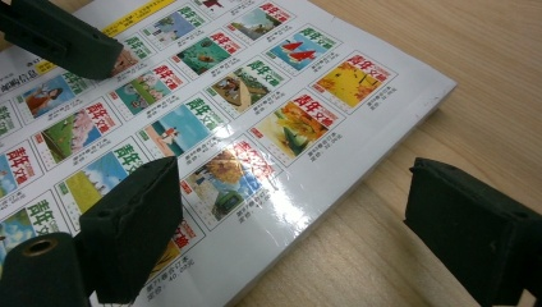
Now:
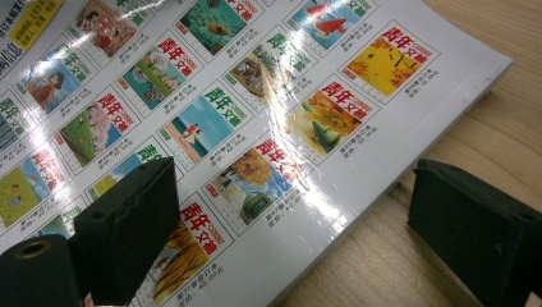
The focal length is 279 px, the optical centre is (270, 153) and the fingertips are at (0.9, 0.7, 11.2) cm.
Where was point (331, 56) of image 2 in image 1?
[303, 75]
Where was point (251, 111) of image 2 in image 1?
[227, 118]
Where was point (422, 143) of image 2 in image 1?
[380, 151]
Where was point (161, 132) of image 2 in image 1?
[140, 133]
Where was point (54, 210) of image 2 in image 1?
[18, 203]
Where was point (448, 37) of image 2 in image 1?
[405, 60]
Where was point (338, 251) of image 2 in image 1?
[302, 247]
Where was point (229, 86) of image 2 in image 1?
[209, 97]
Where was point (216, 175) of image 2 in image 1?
[190, 173]
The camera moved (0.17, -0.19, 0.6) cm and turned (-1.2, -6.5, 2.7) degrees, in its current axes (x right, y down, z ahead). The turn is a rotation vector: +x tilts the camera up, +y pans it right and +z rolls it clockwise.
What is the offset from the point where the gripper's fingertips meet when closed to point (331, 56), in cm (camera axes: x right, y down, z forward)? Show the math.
Same point in image 1: (303, 75)
Lens distortion: small
Without the rotation = (303, 75) rotated by (1.2, 6.5, -2.7) degrees = (332, 65)
Shift in y = 65 - 56 = 9 px, too small to triangulate
Estimated depth ≈ 12.1 cm
Right of the camera = (x - centre x) × depth / focal length = (331 - 270) × 12.1 / 279 = 2.6 cm
Down from the camera = (y - centre y) × depth / focal length = (56 - 153) × 12.1 / 279 = -4.2 cm
Offset = (right, down, depth) - fingertips = (2.6, -4.2, 12.1) - (0.9, 0.7, 11.2) = (1.7, -4.9, 0.9) cm
Between the fingers? no
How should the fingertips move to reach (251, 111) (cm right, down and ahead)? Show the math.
Same point in image 1: (227, 118)
Lens distortion: small
Without the rotation = (227, 118) rotated by (1.2, 6.5, -2.7) degrees = (257, 114)
Shift in x = 257 - 251 = 6 px, too small to triangulate
Estimated depth ≈ 11.5 cm
Right of the camera = (x - centre x) × depth / focal length = (251 - 270) × 11.5 / 279 = -0.8 cm
Down from the camera = (y - centre y) × depth / focal length = (111 - 153) × 11.5 / 279 = -1.7 cm
Offset = (right, down, depth) - fingertips = (-0.8, -1.7, 11.5) - (0.9, 0.7, 11.2) = (-1.7, -2.4, 0.3) cm
Between the fingers? no
